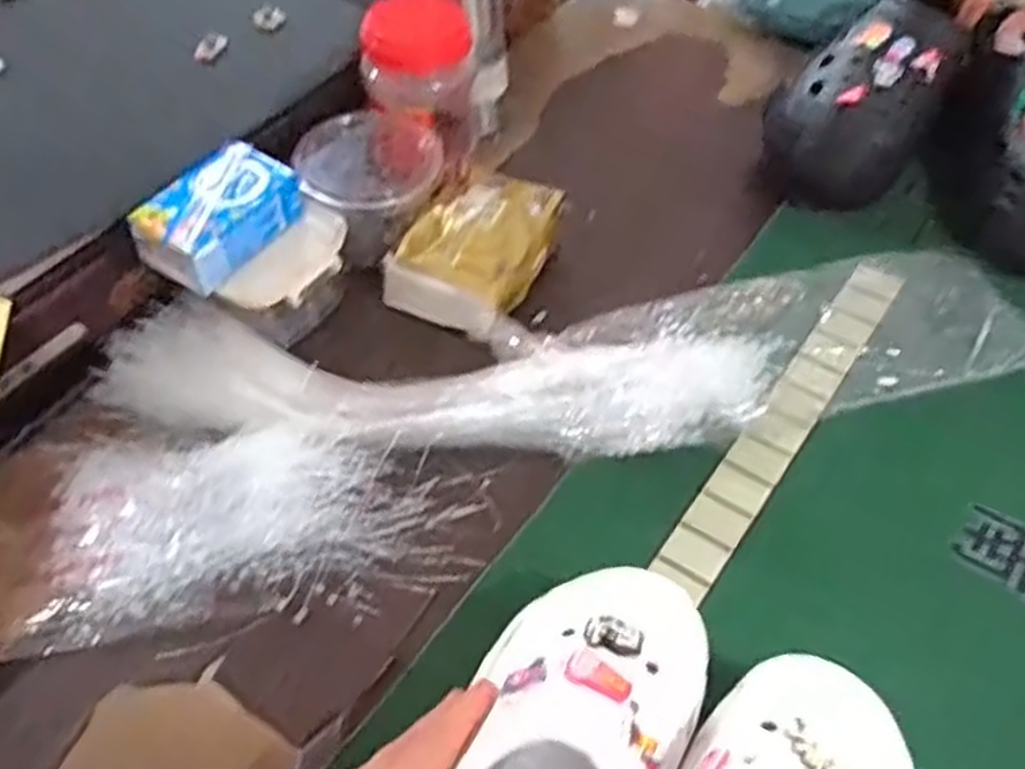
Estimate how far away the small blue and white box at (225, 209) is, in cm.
65.7
